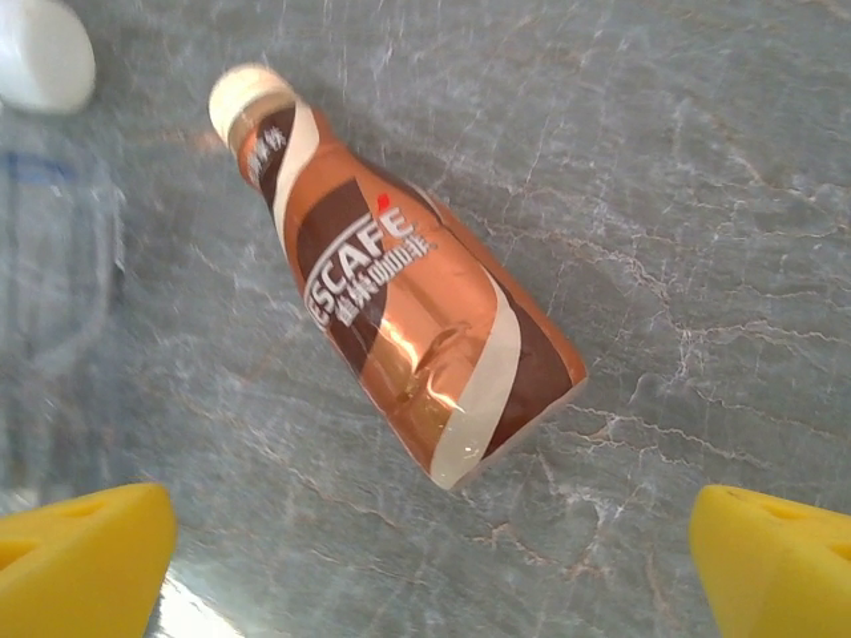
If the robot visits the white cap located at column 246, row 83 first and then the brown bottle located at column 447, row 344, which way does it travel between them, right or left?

right

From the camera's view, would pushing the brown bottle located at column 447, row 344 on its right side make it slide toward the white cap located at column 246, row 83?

yes

